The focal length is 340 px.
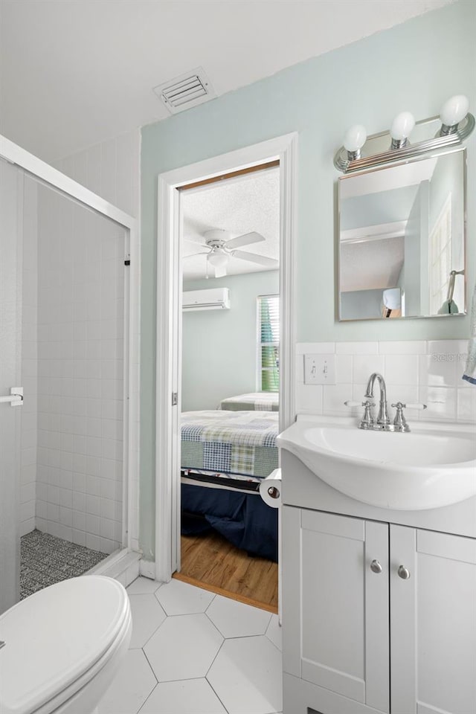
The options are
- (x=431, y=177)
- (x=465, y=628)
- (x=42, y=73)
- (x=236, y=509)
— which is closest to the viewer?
(x=465, y=628)

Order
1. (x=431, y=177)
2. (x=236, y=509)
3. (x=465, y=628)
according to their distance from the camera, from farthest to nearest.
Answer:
(x=236, y=509) → (x=431, y=177) → (x=465, y=628)

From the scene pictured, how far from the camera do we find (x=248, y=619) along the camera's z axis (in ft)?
4.88

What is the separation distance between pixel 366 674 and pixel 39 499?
1.59m

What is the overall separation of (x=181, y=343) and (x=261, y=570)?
51.3 inches

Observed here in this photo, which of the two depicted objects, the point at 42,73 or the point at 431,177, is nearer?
the point at 431,177

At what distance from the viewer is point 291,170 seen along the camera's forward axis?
4.76 ft

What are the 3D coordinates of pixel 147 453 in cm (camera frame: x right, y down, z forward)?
(-48, 51, 180)

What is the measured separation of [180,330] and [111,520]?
1079 mm

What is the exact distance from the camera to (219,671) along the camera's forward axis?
48.1 inches

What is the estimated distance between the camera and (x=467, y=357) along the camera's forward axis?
3.55 ft

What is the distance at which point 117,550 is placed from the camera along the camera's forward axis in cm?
180

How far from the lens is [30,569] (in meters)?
1.57

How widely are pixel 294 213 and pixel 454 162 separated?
0.58 meters

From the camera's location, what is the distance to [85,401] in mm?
1854

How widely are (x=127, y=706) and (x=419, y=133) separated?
2200 mm

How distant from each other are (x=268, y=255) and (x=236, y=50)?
8.85 feet

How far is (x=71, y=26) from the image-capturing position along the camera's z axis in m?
1.32

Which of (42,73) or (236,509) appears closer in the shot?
(42,73)

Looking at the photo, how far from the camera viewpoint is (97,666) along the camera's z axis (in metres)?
0.76

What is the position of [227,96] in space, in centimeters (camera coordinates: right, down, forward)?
(-5, -125, 163)

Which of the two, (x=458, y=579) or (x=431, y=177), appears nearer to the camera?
(x=458, y=579)

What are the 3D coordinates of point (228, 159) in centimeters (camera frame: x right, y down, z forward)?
(-4, -93, 160)
